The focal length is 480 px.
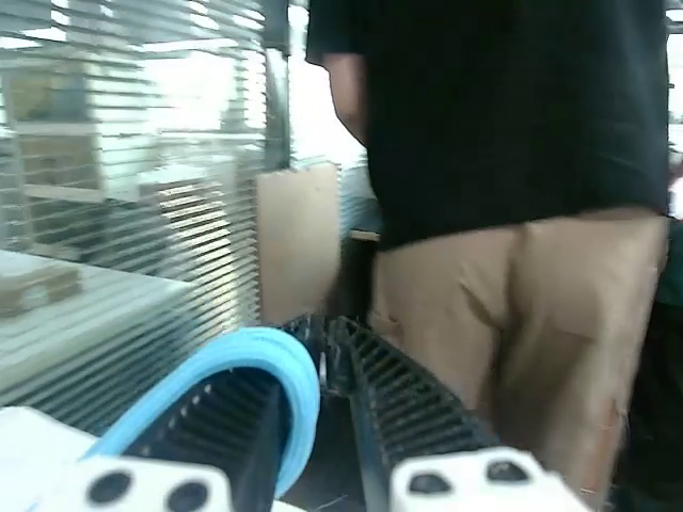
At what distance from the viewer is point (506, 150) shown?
22.10 inches

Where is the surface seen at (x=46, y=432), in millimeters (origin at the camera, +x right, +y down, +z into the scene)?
(-381, 220, 602)

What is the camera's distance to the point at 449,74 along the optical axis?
0.56m

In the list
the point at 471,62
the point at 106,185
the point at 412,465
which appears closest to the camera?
the point at 412,465

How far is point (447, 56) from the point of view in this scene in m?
0.56

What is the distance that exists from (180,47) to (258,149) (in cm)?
31.4

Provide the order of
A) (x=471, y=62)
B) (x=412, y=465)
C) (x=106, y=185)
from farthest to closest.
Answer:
(x=106, y=185)
(x=471, y=62)
(x=412, y=465)

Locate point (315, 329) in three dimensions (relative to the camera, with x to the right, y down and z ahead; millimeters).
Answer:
(-10, 20, 130)

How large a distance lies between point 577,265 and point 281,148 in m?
0.91

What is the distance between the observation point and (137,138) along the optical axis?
88.1cm

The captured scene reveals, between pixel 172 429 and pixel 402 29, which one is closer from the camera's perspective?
pixel 172 429

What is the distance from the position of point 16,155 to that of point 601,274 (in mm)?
802

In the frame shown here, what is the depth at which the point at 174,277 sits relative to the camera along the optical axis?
1010mm

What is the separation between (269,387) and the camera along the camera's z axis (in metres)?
0.10

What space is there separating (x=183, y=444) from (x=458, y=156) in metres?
0.54

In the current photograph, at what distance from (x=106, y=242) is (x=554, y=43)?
761mm

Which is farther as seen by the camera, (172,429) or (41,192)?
(41,192)

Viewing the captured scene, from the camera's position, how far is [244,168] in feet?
3.83

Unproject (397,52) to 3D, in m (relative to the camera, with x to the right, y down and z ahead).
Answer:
(0.056, -0.247, 0.584)

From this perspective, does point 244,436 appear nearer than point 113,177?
Yes

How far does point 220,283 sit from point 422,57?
2.473ft

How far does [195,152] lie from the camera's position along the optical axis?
102.0cm

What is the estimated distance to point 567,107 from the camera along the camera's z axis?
53.3 cm
